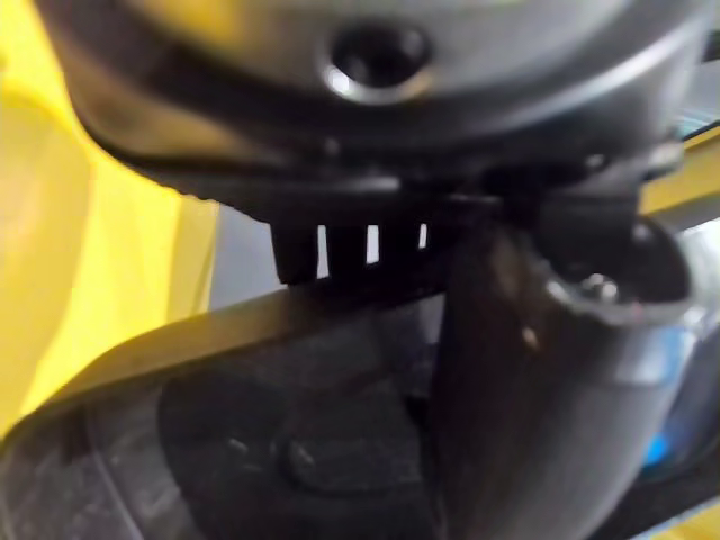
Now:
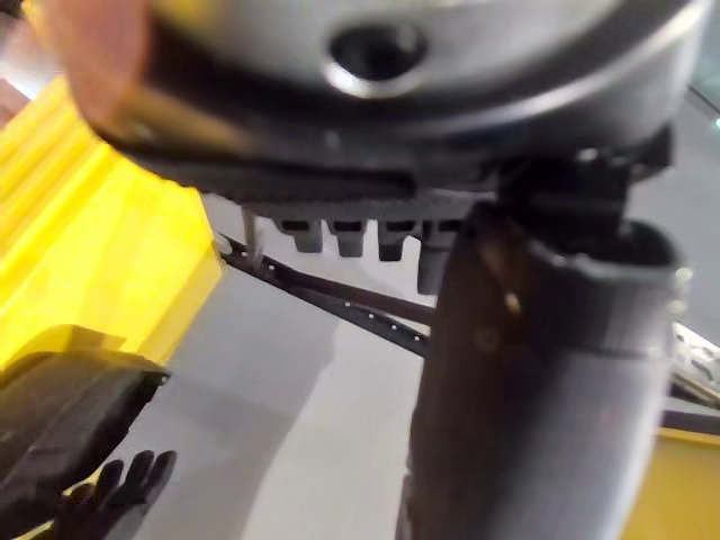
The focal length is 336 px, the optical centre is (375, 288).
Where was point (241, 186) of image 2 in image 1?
on the gripper
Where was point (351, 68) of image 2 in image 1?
moved
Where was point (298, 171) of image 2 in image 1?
on the gripper
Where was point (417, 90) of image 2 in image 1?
moved
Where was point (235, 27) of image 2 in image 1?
moved
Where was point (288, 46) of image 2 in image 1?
moved
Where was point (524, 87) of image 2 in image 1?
on the gripper
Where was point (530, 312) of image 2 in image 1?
on the gripper
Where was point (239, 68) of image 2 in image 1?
on the gripper
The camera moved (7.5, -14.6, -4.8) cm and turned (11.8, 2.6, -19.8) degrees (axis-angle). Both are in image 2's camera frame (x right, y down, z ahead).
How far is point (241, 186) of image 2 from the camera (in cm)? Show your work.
Same point in image 1: it moves with the camera, so can't triangulate
Depth ≈ 5.9 cm
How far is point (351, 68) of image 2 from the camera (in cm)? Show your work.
Same point in image 1: it moved, so can't triangulate
Depth ≈ 4.3 cm
